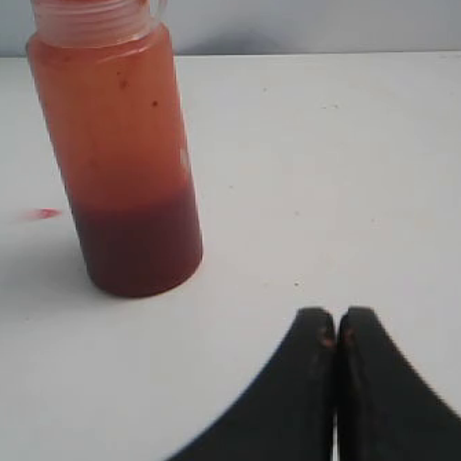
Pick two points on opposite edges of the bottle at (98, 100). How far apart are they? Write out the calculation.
Real size ≈ 6.7 cm
Edge pixels: (42, 108), (178, 91)
Apparent size = √((178 - 42)² + (108 - 91)²) = 137 px
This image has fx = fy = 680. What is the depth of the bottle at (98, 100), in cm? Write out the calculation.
Depth = focal length · real size / apparent size = 680 · 6.7 / 137 = 33.3 cm
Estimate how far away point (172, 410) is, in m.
0.329
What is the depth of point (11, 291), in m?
0.404
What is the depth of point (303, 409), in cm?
8.2
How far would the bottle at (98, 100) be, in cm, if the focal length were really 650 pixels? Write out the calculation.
Depth = focal length · real size / apparent size = 650 · 6.7 / 137 = 31.8 cm
